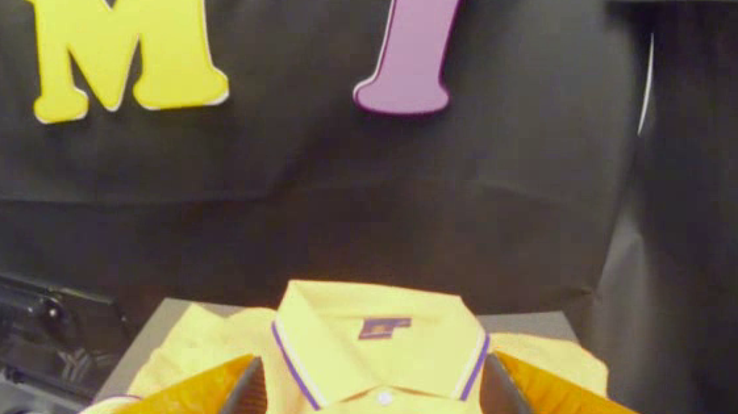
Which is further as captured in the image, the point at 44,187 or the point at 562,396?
the point at 44,187

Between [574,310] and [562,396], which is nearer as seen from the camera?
[562,396]

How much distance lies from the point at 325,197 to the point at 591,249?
0.451 m

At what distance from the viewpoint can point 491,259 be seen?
0.689 m

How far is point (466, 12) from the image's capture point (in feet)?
1.711

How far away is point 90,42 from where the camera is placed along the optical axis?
1.636 feet

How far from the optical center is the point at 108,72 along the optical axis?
1.734ft

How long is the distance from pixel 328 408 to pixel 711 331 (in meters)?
0.502

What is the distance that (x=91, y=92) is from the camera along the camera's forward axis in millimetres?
545

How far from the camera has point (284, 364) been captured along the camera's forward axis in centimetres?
27.0

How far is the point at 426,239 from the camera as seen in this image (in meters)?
0.699

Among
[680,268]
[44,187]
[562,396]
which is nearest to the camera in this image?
[562,396]

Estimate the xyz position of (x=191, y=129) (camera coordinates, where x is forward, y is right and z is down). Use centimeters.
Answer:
(59.5, -27.1, -13.3)

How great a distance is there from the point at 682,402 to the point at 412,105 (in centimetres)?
66.1

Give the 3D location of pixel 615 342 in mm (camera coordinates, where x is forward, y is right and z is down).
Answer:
(589, 409, 265)

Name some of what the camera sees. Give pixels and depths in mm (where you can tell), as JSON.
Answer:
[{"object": "dark washing machine", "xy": [23, 375]}, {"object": "pale tabletop", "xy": [149, 337], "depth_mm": 308}]

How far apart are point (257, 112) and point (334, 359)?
45.1 centimetres

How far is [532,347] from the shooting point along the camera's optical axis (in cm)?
28.7
